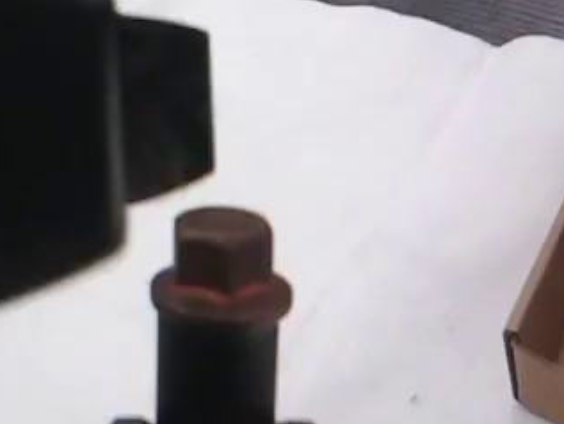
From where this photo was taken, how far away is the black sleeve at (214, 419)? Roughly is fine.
12 cm
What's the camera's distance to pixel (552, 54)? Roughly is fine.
50 cm
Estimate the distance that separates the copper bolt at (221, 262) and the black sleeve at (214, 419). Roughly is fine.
2 cm
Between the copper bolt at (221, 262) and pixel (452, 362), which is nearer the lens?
The copper bolt at (221, 262)
